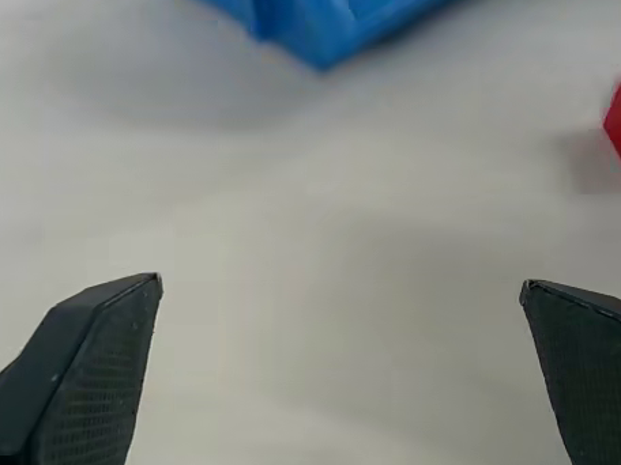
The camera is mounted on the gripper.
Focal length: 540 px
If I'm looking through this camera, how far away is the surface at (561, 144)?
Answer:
8 in
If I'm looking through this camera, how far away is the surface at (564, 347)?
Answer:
3 in
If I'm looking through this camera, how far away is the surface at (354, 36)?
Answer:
8 in
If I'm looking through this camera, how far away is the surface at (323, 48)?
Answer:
9 in
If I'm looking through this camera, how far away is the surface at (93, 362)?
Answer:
3 in
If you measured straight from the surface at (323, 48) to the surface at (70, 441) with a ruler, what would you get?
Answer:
8 in
